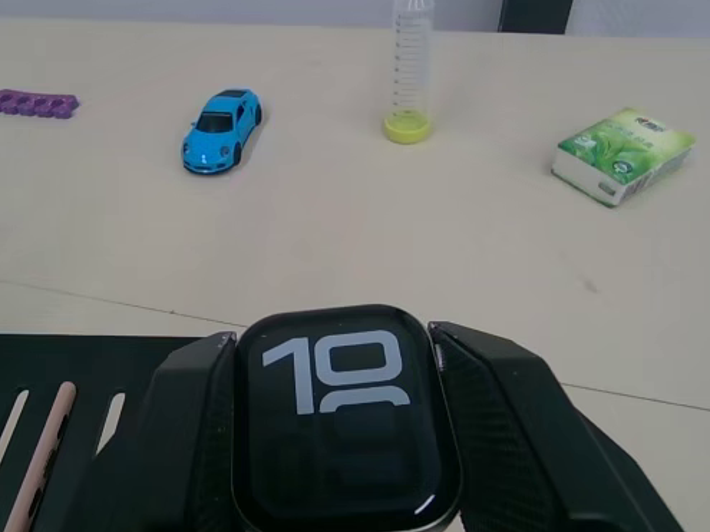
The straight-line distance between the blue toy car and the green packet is 28.2 centimetres.
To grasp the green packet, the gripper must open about 7.7 centimetres.
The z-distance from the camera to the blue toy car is 44.1 centimetres.
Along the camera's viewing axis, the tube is 39.9 centimetres out.
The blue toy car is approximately 4.2 centimetres in width.
